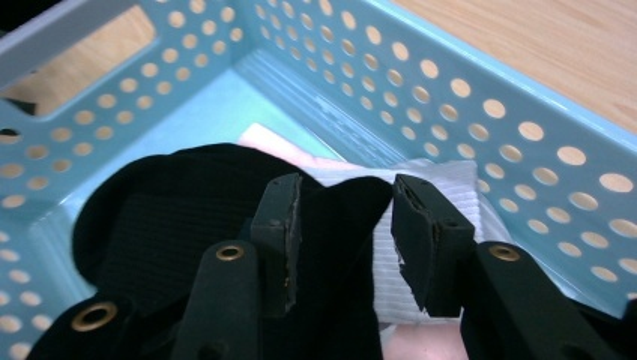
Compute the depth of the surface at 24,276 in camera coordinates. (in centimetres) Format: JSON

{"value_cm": 16.6}

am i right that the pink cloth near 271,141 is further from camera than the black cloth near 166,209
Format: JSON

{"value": true}

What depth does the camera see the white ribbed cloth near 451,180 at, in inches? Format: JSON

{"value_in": 5.9}

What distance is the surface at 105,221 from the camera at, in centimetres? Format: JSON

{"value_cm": 17.2}

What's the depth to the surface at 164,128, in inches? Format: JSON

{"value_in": 8.5}

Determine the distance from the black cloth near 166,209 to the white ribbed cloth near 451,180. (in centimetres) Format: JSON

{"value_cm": 13.8}

